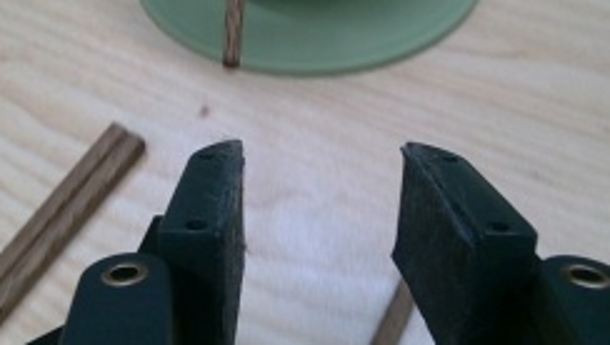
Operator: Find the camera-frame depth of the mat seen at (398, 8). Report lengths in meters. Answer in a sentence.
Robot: The camera is separated from the mat seen at (398, 8) by 0.225 m.
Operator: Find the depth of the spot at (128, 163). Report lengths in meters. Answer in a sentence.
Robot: The camera is separated from the spot at (128, 163) by 0.186 m.
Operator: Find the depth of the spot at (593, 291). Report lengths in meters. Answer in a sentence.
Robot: The camera is separated from the spot at (593, 291) by 0.068 m.
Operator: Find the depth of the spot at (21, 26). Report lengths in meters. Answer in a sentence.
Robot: The camera is separated from the spot at (21, 26) by 0.227 m.
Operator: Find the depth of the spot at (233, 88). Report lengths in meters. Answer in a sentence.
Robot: The camera is separated from the spot at (233, 88) by 0.207 m.
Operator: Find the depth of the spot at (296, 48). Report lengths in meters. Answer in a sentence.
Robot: The camera is separated from the spot at (296, 48) by 0.214 m.
